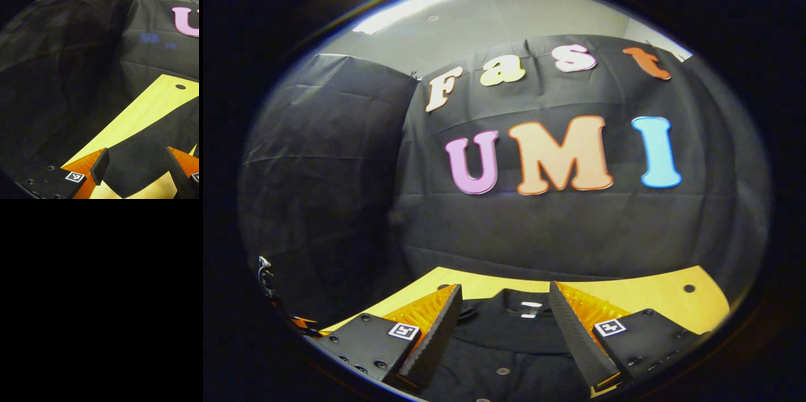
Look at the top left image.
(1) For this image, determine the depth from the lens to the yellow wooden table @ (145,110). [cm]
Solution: Approximately 29.0 centimeters.
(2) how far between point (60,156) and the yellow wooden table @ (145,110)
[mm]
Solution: About 504 millimeters, straight-line.
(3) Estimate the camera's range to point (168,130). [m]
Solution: Approximately 0.209 meters.
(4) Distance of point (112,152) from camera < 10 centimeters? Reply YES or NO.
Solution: NO
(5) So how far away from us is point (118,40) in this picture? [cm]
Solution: Roughly 72.8 centimeters from the viewpoint.
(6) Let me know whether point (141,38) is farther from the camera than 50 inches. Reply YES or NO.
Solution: NO
